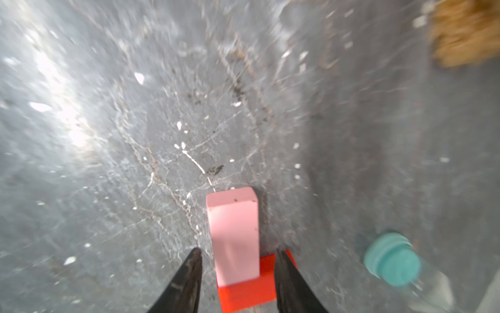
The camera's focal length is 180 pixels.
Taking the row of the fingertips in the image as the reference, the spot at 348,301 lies below it.
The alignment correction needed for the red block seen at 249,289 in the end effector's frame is 5 mm right and 47 mm down.
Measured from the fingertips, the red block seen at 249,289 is 48 mm away.
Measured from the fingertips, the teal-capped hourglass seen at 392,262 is 140 mm away.
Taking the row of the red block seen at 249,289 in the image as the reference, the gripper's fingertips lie above it.
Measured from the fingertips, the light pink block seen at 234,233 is 15 mm away.
